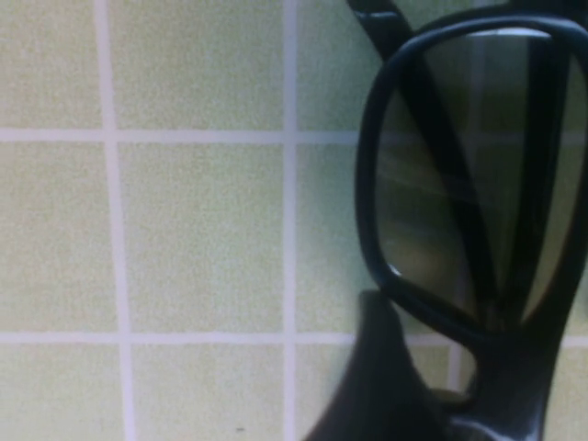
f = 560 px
Input: Please tell me the depth of point (333, 325) as seen from the camera. Report lengths in centimetres. Roughly is fine. Tell me briefly.
Output: 14 centimeters or so.
Input: What is the depth value of point (311, 174)? Report lengths in centimetres. Roughly is fine. Tell me briefly.
Output: Estimated at 13 centimeters.
Input: How far do you reckon point (465, 311) is from point (311, 174)? Report lengths in centimetres. Roughly is fine. Tell me briefly.
Output: 5 centimeters or so.
Input: More than 30 centimeters between the camera and point (559, 138)?
Output: Nope.
